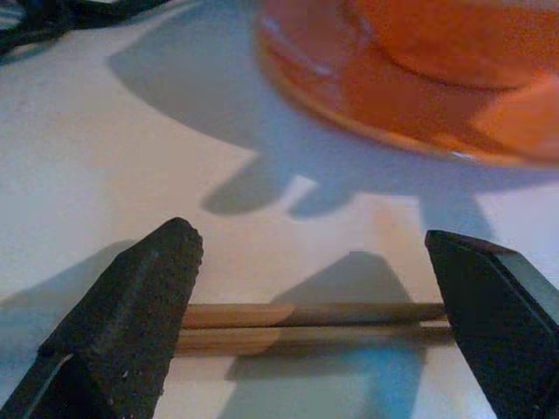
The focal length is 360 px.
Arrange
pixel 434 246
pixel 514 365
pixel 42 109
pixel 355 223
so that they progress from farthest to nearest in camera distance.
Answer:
pixel 42 109 → pixel 355 223 → pixel 434 246 → pixel 514 365

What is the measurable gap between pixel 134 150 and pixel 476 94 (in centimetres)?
15.0

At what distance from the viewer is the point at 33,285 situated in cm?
10.8

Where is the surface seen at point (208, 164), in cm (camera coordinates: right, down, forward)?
(-3.0, -1.9, 14.0)

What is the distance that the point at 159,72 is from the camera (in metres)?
0.178

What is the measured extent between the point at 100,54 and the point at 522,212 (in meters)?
0.213

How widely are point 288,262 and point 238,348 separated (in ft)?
0.101

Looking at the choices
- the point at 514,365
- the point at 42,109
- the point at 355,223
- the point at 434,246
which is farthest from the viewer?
the point at 42,109

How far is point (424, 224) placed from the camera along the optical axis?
0.406 feet

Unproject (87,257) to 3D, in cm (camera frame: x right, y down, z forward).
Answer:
(-6.3, 1.5, 11.4)

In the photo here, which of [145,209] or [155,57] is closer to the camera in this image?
[145,209]

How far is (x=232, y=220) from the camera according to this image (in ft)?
0.407

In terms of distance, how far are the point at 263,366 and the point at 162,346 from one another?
0.100 ft

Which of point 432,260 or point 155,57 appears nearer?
point 432,260

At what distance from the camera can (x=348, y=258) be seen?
0.115m

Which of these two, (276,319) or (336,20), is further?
(336,20)

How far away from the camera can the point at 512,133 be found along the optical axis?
0.144 meters

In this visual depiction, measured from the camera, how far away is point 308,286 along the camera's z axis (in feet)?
0.358

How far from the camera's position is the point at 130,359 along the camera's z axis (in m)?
0.065

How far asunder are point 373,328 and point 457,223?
0.168 ft

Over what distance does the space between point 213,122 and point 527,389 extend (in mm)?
137

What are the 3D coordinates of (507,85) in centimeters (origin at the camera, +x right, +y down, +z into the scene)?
(9.9, -5.6, 15.6)

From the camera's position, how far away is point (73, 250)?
0.379ft
